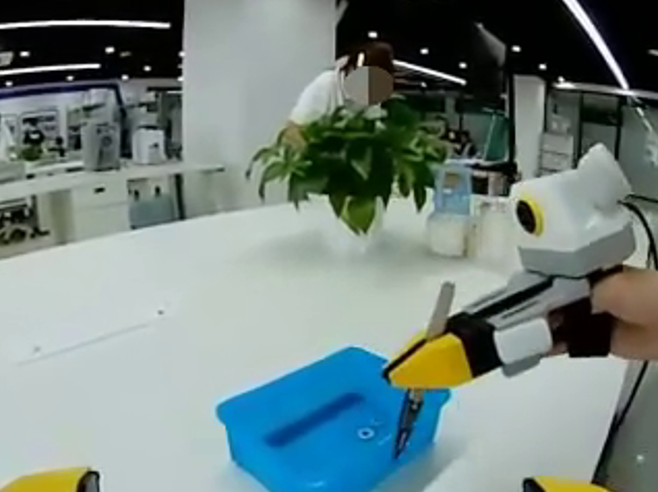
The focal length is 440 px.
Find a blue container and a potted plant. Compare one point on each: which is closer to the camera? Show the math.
Blue container: pixel (313, 433), depth ≈ 37.9 cm
Potted plant: pixel (359, 156), depth ≈ 78.6 cm
Compare the depths: 37.9 < 78.6
Answer: blue container
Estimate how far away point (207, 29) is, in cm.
315.5
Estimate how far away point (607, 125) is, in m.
4.789
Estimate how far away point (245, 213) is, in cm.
133.0
